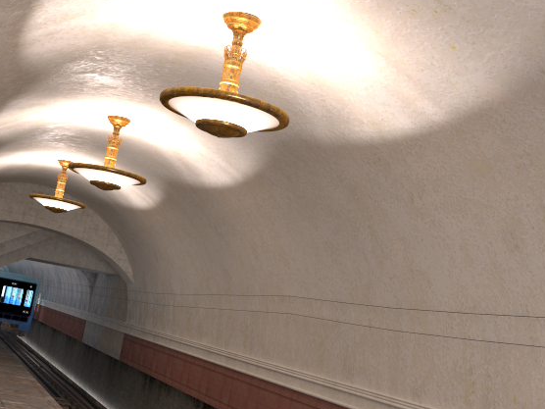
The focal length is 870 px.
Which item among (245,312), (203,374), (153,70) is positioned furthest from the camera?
(203,374)

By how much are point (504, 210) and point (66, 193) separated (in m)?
15.0

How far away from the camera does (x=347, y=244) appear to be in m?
9.72

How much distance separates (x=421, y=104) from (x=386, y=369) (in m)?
3.45

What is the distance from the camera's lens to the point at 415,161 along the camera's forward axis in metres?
7.61

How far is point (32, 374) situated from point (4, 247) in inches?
352

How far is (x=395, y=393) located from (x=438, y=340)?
994mm

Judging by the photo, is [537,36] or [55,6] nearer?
[537,36]

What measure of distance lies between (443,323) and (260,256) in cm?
459

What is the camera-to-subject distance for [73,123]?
1184cm

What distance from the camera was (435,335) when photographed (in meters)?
8.35

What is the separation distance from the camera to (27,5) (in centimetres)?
564

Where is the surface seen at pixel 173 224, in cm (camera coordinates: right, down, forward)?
(-177, 35, 1565)

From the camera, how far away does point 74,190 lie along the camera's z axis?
19421 mm

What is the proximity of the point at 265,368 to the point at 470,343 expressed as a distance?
509 centimetres

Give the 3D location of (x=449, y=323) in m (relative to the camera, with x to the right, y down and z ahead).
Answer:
(1.65, 1.11, 8.11)

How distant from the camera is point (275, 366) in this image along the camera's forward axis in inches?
475

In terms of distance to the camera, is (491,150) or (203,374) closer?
(491,150)

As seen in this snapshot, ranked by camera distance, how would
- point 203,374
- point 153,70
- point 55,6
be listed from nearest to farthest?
point 55,6
point 153,70
point 203,374

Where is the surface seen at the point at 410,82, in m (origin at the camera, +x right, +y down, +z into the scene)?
(1.07, -0.94, 6.72)

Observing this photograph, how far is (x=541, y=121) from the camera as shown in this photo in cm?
595

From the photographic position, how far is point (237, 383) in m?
13.4

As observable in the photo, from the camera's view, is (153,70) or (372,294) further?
(372,294)
